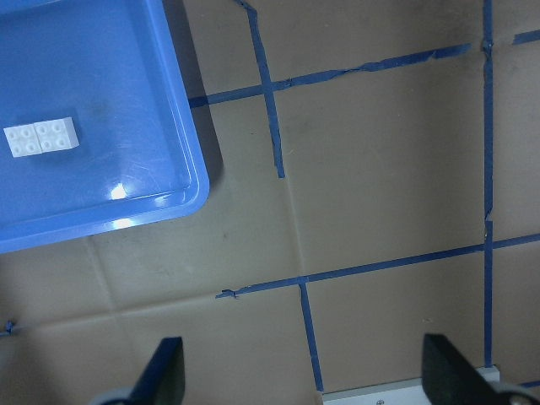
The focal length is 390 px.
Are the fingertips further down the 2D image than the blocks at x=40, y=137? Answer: yes
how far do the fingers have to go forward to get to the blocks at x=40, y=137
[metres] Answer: 0.266m
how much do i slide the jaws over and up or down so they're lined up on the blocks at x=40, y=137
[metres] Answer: 0.257m to the left, 0.097m up
